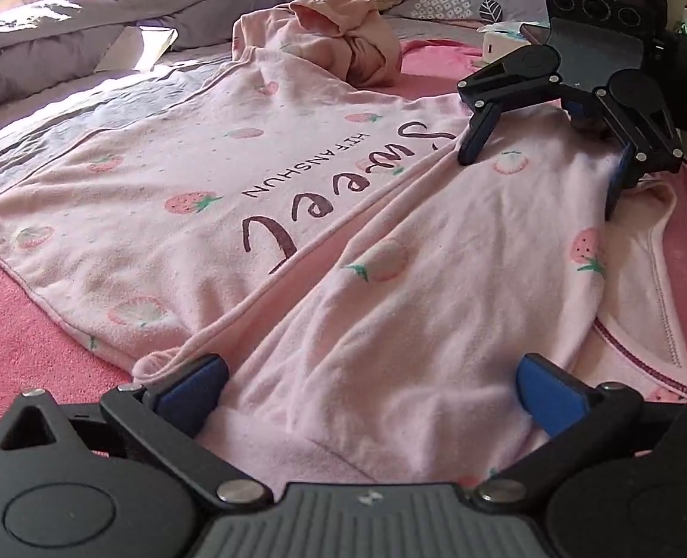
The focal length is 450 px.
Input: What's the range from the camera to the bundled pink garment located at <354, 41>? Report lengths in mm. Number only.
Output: 493
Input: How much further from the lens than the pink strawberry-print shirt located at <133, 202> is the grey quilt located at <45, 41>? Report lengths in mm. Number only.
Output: 392
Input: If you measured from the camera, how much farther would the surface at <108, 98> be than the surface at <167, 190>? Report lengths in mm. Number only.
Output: 294
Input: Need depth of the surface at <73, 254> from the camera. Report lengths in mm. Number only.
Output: 213
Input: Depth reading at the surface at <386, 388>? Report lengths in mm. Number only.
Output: 134
